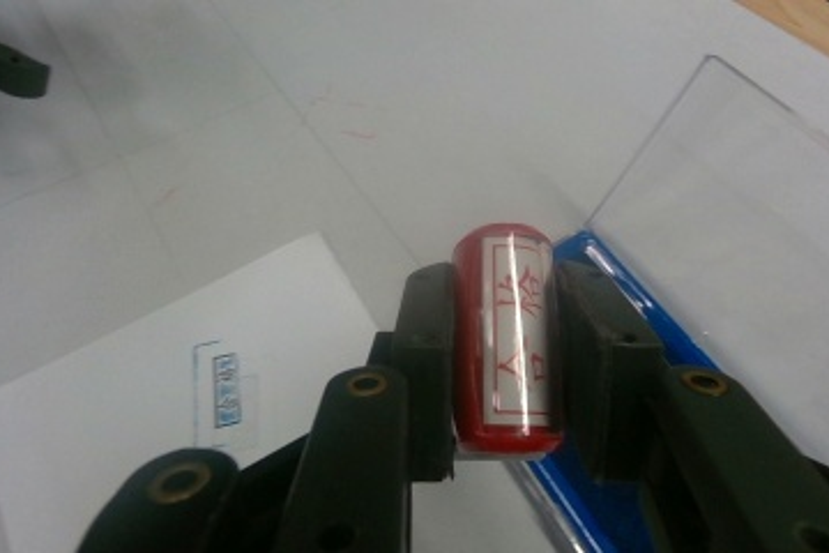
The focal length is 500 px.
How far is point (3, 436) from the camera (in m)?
0.185
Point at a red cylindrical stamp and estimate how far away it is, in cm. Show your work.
Pixel: (505, 367)
Edges: (507, 224), (507, 452)
Size in the image = 452 - 224 = 228 px
Physical size ≈ 4.3 cm
Distance from the camera = focal length * physical size / size in the image = 500 * 4.3 / 228 = 9.4 cm
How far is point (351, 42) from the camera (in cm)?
31.0
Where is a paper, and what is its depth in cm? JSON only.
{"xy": [132, 399], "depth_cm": 19.3}
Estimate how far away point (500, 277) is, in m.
0.095
